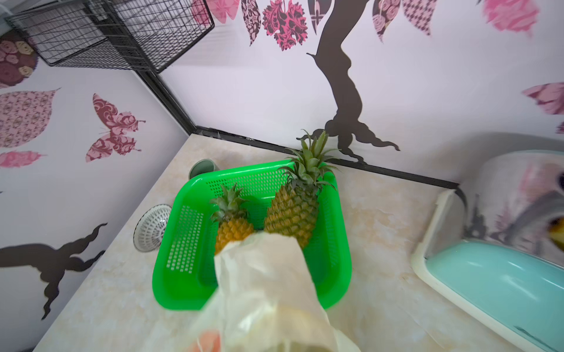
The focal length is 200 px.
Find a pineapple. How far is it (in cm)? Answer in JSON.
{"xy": [236, 229], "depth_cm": 40.0}
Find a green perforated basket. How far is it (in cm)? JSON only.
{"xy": [185, 282], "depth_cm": 42.2}
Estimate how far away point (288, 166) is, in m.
0.440
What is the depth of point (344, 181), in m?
0.496
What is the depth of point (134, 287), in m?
0.492
